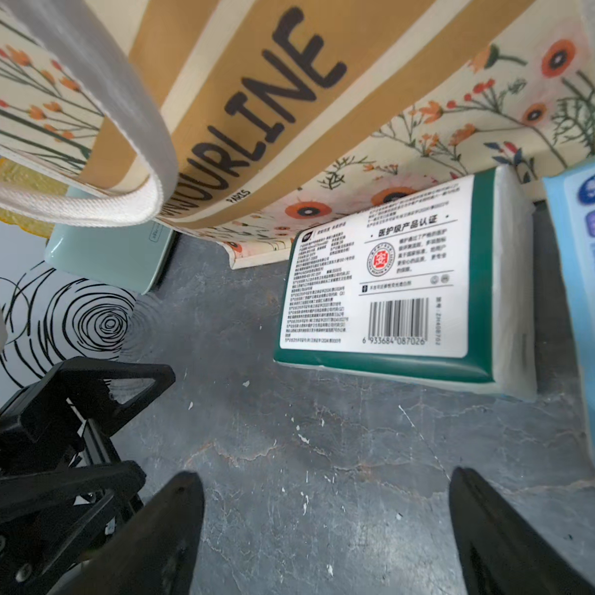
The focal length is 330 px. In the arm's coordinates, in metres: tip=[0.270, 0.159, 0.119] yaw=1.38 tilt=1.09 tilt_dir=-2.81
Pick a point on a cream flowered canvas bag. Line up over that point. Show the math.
Cream flowered canvas bag: pixel (316, 106)
Spot straight below the gripper: (479, 473)
Offset right in the picture ≈ -0.001 m
Offset up in the picture ≈ 0.139 m
Picture right, in the arm's axes = (cos(yaw), sin(yaw)) = (cos(1.38), sin(1.38)) = (0.190, 0.982)
Picture up, in the arm's axes = (-sin(yaw), cos(yaw)) = (-0.982, 0.190)
Move = offset right * picture right + offset up * picture up = -0.001 * (0.190, 0.982) + 0.139 * (-0.982, 0.190) = (-0.137, 0.025) m
New position = tip + move = (0.270, 0.159) + (-0.137, 0.025) = (0.133, 0.184) m
Length of the move = sqrt((-0.137)^2 + 0.025^2) = 0.139 m
Already lined up (within 0.02 m)? 0.139 >= 0.02, so no
